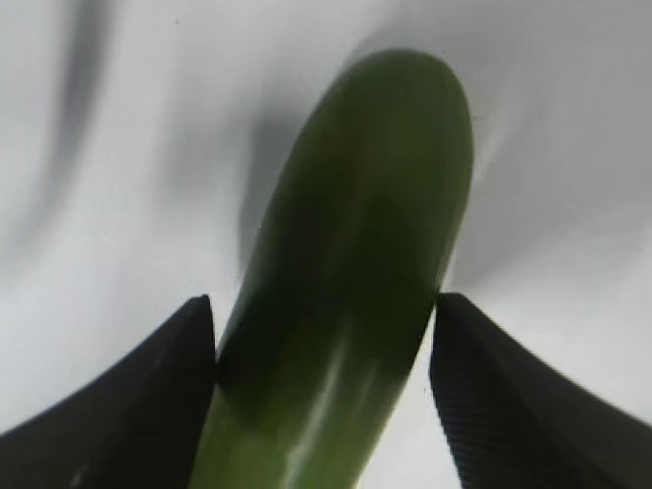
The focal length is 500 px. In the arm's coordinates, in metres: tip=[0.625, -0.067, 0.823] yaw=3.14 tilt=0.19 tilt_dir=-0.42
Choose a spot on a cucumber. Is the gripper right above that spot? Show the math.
Cucumber: pixel (357, 255)
Going straight down, the gripper lands at: (323, 330)
Offset right in the image ≈ 0.008 m
Offset up in the image ≈ 0.022 m
Image right, in the arm's axes = (cos(yaw), sin(yaw)) = (cos(3.14), sin(3.14)) = (-1.000, 0.002)
Image up, in the arm's axes = (-sin(yaw), cos(yaw)) = (-0.002, -1.000)
Move = offset right · image right + offset up · image up = 0.008 · (-1.000, 0.002) + 0.022 · (-0.002, -1.000) = (-0.008, -0.022) m
Target = tip + move = (0.625, -0.067) + (-0.008, -0.022) = (0.617, -0.089) m
Length of the move = √((-0.008)² + (-0.022)²) = 0.023 m
Lined up (within 0.02 m)? 0.023 ≥ 0.02, so no
